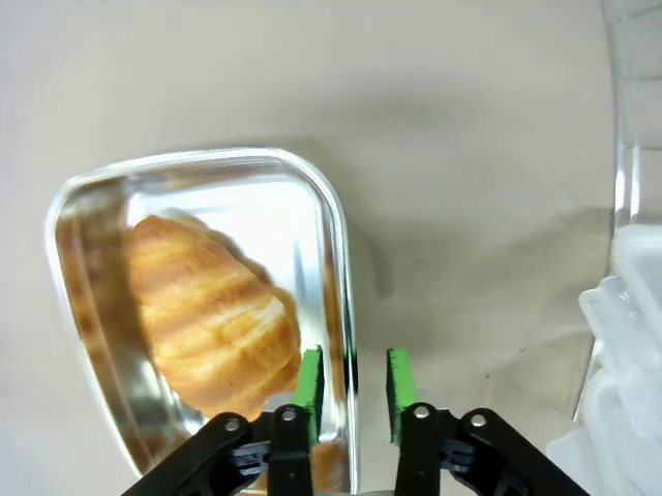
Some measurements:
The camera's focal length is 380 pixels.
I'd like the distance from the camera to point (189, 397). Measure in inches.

~6.4 inches

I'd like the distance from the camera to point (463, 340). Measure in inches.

~7.3 inches

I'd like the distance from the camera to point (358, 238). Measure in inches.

~7.0 inches

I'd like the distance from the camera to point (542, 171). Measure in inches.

~6.1 inches

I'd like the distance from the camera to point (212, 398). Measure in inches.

~6.3 inches

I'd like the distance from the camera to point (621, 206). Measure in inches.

~6.0 inches

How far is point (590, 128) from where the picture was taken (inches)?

~5.7 inches

